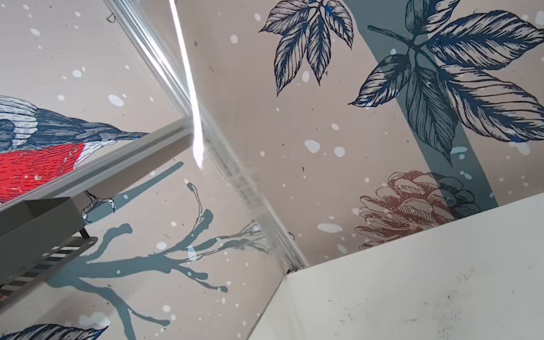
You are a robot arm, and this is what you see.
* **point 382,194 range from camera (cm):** 69.9
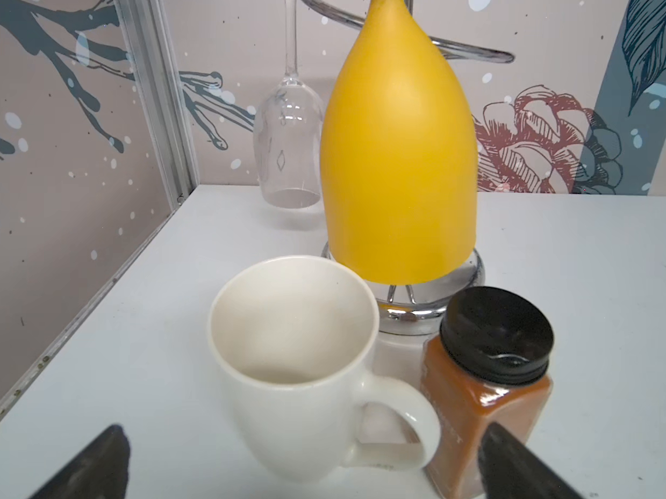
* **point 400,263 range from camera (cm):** 18.1
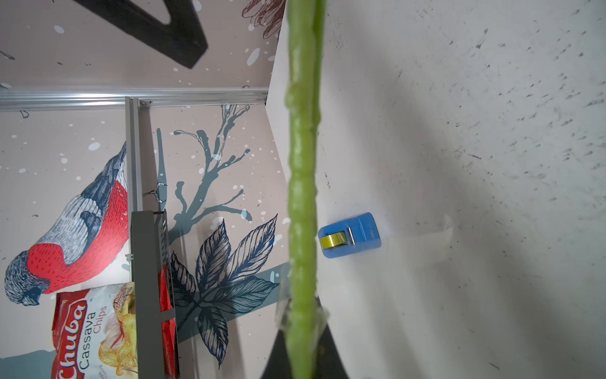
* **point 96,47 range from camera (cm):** 52.6
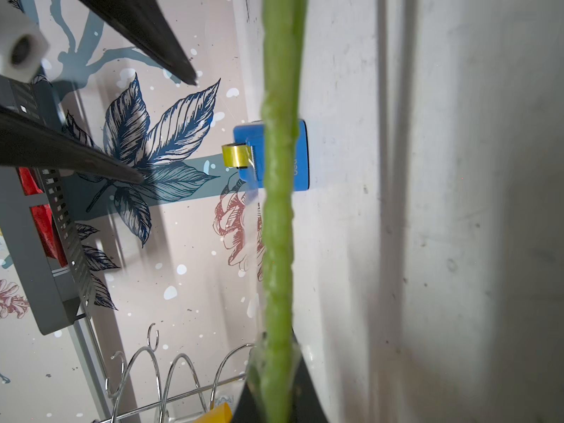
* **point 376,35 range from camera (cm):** 9.2
